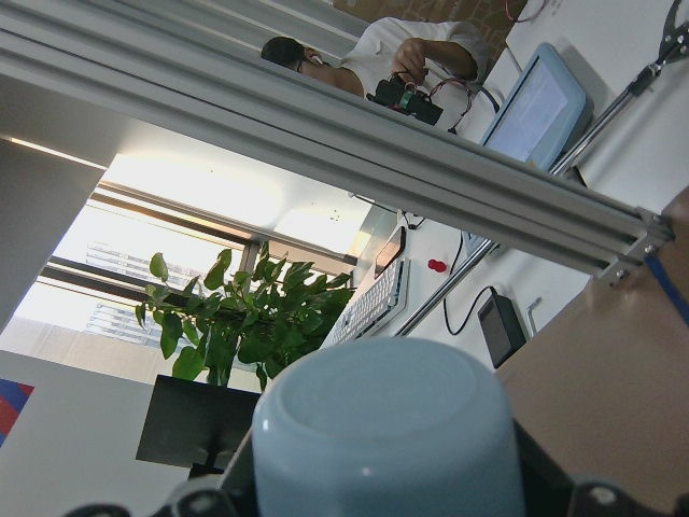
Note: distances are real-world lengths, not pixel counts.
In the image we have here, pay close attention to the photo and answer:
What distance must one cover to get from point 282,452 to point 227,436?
3.342 ft

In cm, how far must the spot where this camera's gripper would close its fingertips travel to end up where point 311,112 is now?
23.6

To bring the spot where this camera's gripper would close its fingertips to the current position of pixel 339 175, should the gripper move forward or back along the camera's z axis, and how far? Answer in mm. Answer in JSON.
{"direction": "forward", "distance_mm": 205}

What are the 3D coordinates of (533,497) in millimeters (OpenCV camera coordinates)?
(45, 58, 121)

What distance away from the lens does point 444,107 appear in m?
1.162

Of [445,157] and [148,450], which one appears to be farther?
[148,450]

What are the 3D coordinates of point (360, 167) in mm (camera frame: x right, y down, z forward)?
(10, -66, 360)

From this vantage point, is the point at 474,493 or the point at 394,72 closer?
the point at 474,493

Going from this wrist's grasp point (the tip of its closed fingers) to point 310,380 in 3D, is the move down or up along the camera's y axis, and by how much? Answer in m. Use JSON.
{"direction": "up", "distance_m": 0.031}

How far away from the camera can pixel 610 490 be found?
10.7 cm

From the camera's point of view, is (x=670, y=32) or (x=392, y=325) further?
(x=392, y=325)

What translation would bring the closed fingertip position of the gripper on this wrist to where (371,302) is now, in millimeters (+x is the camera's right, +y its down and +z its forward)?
(49, 48, 1055)

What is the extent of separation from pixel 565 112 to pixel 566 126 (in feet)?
0.083

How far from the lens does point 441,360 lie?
0.116 m

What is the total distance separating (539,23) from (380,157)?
707 millimetres

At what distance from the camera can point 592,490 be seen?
106 millimetres

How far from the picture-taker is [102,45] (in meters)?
0.309

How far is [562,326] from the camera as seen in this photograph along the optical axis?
0.494 m

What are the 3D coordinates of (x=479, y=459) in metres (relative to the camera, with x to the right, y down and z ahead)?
(0.025, 0.038, 0.095)

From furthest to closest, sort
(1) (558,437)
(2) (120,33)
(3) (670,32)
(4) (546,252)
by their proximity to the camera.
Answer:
(3) (670,32) > (1) (558,437) > (4) (546,252) > (2) (120,33)

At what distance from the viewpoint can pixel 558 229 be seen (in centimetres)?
39.8

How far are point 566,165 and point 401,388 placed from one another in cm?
61.7

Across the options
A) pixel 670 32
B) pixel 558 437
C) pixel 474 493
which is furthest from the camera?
pixel 670 32

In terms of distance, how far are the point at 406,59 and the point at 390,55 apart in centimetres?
17.7

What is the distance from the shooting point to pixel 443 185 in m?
0.370

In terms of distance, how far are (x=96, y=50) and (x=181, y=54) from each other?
5.1 centimetres

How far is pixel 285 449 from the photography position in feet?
0.317
